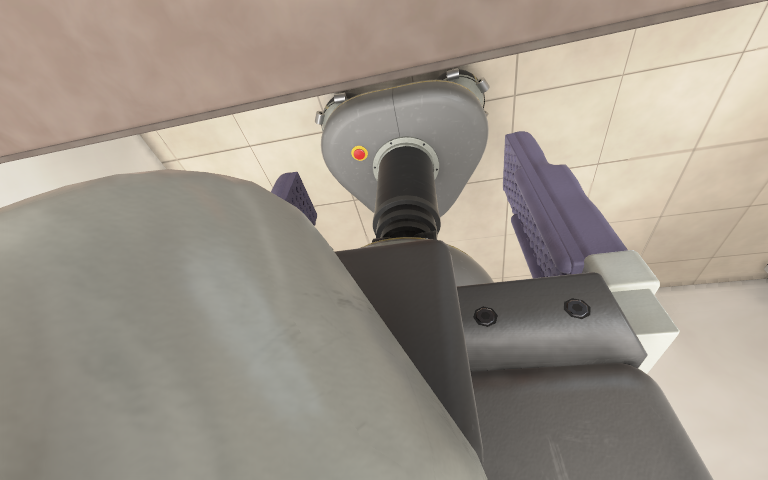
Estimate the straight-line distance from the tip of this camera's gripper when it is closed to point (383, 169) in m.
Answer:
0.727

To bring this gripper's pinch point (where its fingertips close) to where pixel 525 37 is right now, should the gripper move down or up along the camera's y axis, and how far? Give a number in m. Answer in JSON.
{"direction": "up", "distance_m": 0.175}

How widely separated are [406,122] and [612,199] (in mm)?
1007

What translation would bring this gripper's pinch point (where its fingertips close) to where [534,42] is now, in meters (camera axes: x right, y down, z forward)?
(0.145, -0.171, 0.172)

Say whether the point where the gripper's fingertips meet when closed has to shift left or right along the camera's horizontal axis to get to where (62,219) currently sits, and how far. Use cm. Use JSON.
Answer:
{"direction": "left", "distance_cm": 2.9}

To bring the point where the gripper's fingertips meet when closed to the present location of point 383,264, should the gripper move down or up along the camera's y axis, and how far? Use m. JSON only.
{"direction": "down", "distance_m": 0.034}

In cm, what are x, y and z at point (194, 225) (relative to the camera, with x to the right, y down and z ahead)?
(-1.4, -0.1, 2.4)

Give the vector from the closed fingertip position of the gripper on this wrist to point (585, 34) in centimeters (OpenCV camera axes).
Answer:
(19.2, -17.5, 16.5)

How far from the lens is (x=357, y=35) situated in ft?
1.080

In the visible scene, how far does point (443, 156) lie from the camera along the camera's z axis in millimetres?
933

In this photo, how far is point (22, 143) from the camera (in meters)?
0.434

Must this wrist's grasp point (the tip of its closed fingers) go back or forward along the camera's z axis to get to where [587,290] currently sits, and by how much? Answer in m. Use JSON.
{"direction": "back", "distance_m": 0.089}

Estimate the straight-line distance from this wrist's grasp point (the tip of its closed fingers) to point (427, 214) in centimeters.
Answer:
57.8

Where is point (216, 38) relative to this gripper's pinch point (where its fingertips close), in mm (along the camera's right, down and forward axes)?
(-183, -181, 181)

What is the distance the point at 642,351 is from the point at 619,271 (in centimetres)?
2.7

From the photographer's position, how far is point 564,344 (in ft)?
0.196

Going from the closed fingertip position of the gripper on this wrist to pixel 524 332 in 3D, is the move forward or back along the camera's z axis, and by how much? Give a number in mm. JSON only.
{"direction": "back", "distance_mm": 92}

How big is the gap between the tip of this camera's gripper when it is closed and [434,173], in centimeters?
84.1

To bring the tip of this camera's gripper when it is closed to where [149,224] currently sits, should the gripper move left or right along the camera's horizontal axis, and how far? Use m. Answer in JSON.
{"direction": "left", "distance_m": 0.025}
